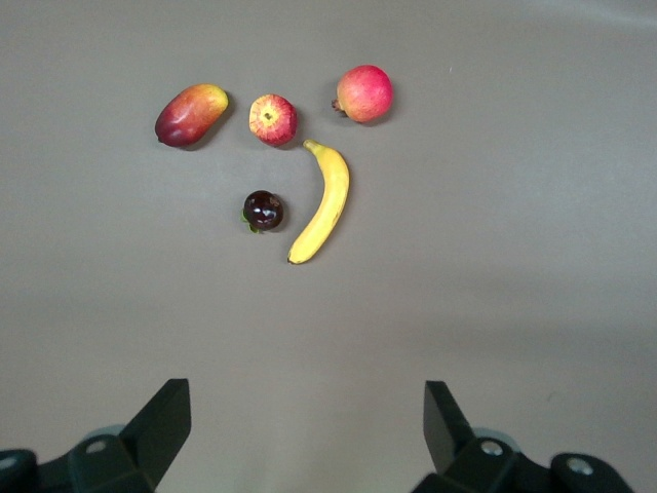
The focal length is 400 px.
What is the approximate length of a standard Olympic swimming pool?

50 metres

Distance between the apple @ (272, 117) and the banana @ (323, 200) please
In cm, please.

About 13.8 cm apart.

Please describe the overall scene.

A small group of fruit-like items in red, yellow and dark purple lies on a smooth grey surface, towards the upper part of the view. Two black gripper fingers extend into the frame from the lower left and lower right corners. The rest of the surface is largely empty.

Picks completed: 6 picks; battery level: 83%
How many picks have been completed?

6 picks

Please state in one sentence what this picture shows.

The picture shows several pieces of fruit resting on a plain grey surface, with two dark gripper fingers visible at the bottom edge.

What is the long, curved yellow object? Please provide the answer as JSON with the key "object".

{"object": "banana"}

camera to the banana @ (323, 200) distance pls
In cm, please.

Roughly 59.0 cm from the viewpoint.

